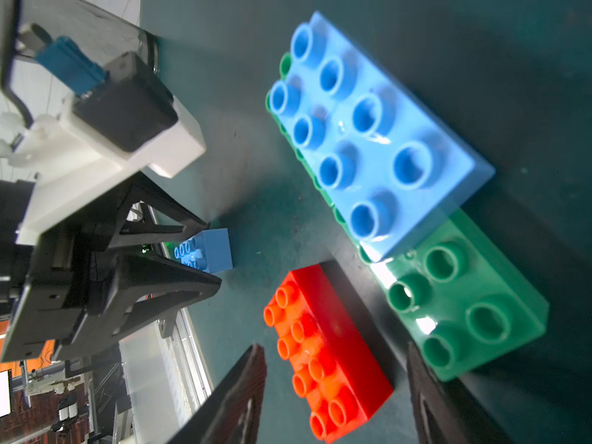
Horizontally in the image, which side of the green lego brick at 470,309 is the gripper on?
left

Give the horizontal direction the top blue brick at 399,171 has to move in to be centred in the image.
left

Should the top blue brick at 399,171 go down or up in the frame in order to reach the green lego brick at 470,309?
down

